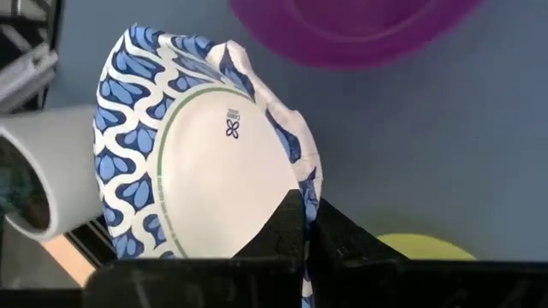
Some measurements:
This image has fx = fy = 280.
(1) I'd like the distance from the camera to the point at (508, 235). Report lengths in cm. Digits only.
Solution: 15.0
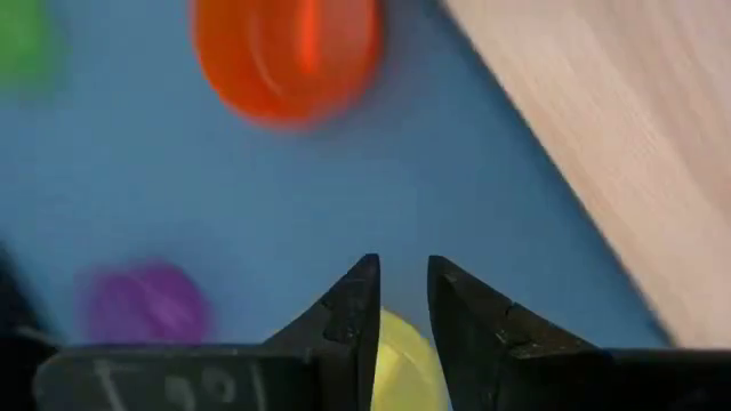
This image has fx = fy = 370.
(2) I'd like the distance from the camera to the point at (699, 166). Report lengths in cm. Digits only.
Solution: 16.0
